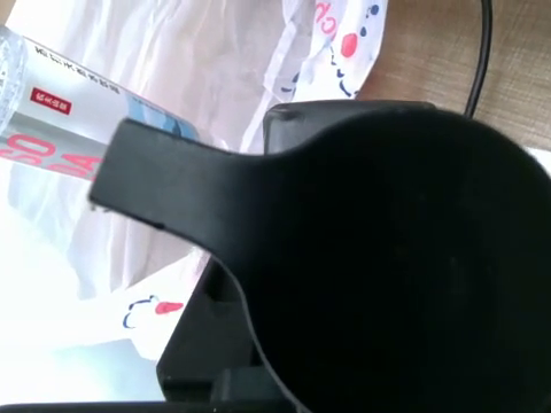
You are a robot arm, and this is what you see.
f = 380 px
<question>The bottle near <0, 103> further away than the bag near <264, 57>? Yes or no?</question>
<answer>No.</answer>
<question>Compute the depth of the surface at <92, 157> in camera coordinates.</question>
<answer>About 195 mm.</answer>
<question>From the camera, how far is the surface at <119, 18>?</question>
<answer>About 253 mm.</answer>
